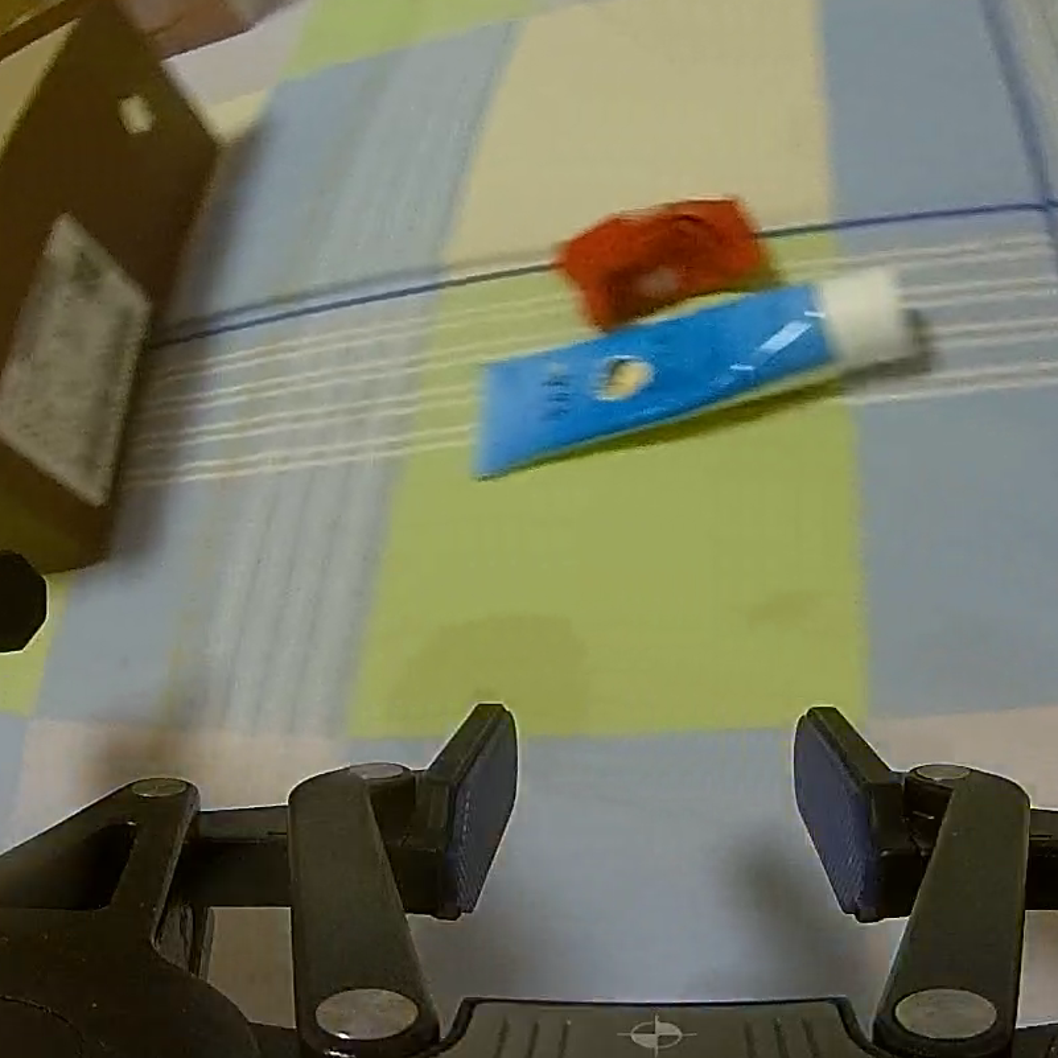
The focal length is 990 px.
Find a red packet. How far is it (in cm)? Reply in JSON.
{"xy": [667, 250], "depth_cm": 30.8}
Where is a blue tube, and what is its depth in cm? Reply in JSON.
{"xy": [658, 379], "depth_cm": 29.5}
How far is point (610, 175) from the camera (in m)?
0.359
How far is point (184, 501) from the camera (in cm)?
33.4
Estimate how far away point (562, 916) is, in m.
0.228
